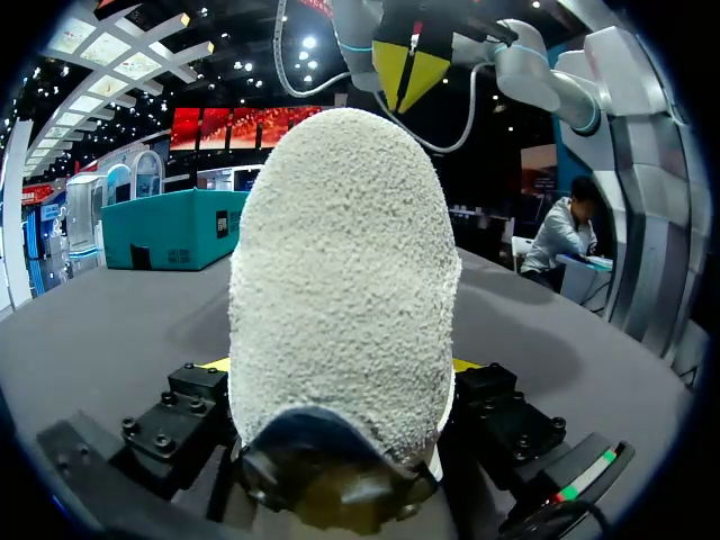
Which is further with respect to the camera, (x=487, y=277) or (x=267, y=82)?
(x=267, y=82)

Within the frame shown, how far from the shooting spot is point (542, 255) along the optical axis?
44.14 inches

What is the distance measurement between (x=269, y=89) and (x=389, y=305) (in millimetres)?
6266

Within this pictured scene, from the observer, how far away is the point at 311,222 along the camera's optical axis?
0.184 feet

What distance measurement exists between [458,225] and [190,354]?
2701mm

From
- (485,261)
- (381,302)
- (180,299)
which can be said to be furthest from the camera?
(485,261)

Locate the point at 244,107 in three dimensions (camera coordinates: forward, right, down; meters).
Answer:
(4.237, -2.530, -3.814)

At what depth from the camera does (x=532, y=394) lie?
11.1 cm

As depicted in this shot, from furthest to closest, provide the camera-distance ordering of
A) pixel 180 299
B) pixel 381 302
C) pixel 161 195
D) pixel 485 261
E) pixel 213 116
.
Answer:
1. pixel 213 116
2. pixel 485 261
3. pixel 161 195
4. pixel 180 299
5. pixel 381 302

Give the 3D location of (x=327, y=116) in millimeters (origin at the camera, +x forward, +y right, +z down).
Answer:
(60, -7, -46)

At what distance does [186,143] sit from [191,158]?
0.44m

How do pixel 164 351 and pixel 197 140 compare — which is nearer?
pixel 164 351

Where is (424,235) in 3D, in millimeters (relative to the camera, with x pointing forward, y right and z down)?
(60, 19, -9)

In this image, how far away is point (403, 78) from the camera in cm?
9.8

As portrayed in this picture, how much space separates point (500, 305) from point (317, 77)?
577.0cm

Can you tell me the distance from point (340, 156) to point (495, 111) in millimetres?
5418

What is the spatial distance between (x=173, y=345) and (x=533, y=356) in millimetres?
310

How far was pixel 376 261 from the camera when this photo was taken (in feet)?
0.18

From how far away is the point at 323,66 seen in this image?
377.5 centimetres

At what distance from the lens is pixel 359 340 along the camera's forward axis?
0.172 feet

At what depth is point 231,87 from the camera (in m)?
3.85

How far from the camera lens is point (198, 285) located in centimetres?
29.1

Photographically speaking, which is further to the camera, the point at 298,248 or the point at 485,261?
the point at 485,261
